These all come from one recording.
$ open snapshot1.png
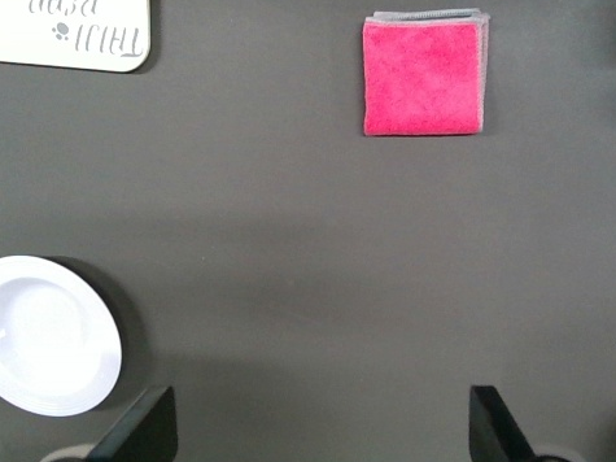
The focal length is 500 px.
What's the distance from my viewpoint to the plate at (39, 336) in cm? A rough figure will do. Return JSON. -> {"value_cm": 68}
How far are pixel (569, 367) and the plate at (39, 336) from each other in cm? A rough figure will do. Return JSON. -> {"value_cm": 66}
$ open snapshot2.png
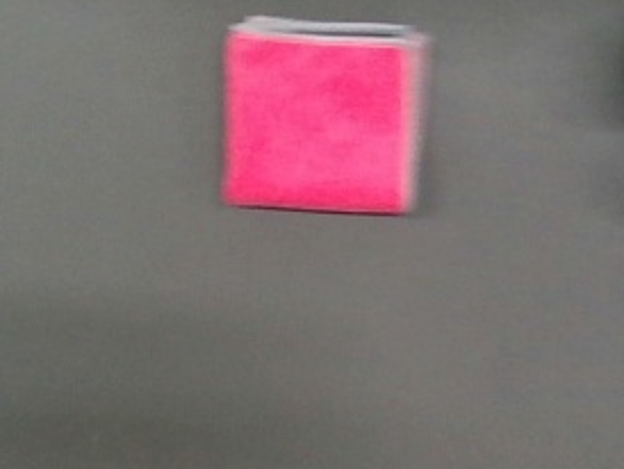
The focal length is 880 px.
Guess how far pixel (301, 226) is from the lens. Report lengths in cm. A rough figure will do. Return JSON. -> {"value_cm": 60}
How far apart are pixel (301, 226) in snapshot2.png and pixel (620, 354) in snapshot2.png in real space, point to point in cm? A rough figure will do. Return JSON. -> {"value_cm": 24}
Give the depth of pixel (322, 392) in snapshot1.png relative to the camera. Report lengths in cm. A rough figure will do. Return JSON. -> {"value_cm": 63}
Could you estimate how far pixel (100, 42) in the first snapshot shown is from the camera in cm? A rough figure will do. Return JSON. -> {"value_cm": 57}
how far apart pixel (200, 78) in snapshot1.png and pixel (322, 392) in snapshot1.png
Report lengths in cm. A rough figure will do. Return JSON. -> {"value_cm": 40}
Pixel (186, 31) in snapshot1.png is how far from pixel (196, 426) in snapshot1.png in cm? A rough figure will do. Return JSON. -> {"value_cm": 49}
